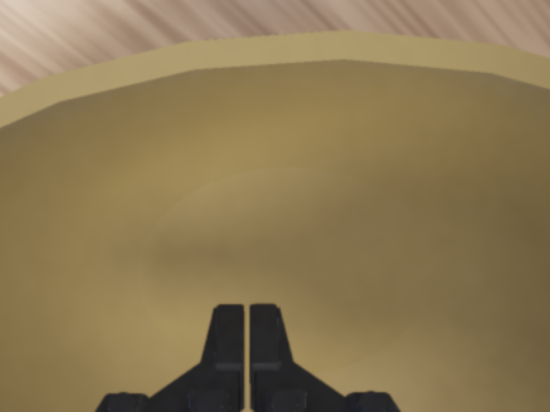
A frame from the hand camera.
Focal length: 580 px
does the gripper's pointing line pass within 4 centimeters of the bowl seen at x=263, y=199 Yes
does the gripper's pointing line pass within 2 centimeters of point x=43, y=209 No
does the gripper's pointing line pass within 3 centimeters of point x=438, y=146 No
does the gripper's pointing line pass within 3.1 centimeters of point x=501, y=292 No
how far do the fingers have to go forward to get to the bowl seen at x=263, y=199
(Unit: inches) 0.9 inches ahead.
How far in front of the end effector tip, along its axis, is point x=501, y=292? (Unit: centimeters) Still 1.6 centimeters.
